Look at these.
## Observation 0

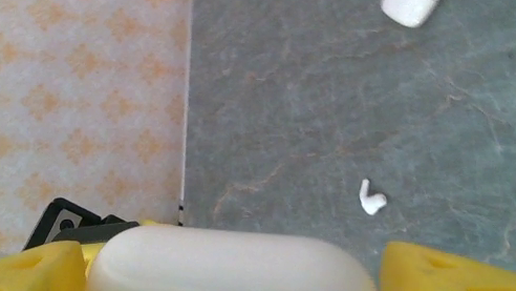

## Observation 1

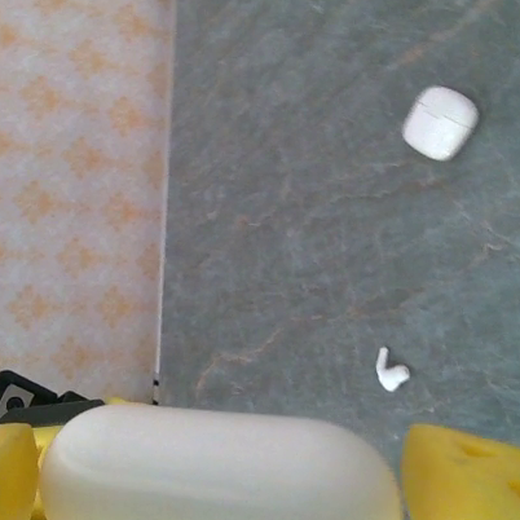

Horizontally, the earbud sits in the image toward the right.
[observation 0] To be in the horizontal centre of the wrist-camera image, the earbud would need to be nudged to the left.
